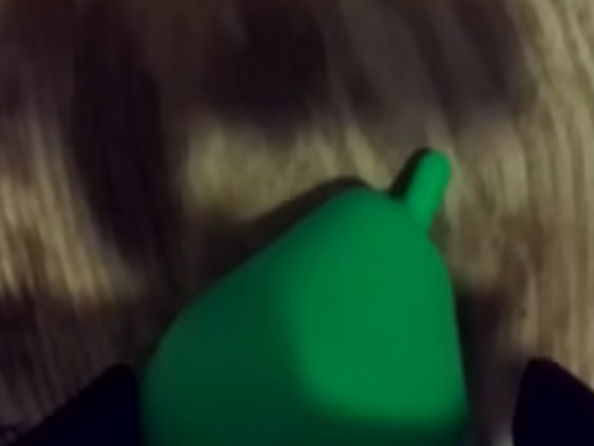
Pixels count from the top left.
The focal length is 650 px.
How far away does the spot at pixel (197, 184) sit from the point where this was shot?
It's about 15.8 cm away.
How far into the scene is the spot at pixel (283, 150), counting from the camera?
Roughly 15.6 cm from the viewpoint.
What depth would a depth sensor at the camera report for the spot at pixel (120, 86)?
15.2 cm, roughly.
